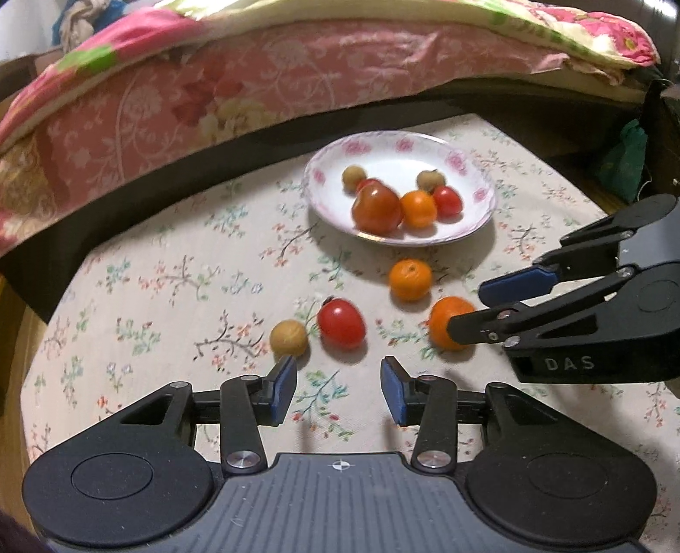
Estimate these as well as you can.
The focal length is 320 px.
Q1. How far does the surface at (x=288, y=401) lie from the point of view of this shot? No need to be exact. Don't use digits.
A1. One hundred twenty-two millimetres

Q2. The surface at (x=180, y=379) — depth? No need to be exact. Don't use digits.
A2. Two hundred three millimetres

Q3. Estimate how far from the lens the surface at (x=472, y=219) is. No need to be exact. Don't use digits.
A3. Two hundred seventy-one millimetres

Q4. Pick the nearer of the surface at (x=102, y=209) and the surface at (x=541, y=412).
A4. The surface at (x=541, y=412)

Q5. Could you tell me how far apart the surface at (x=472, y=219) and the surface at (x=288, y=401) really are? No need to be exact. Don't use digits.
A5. Two hundred twenty-eight millimetres

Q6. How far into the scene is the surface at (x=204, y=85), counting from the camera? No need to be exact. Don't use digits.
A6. Two hundred seventy-four millimetres

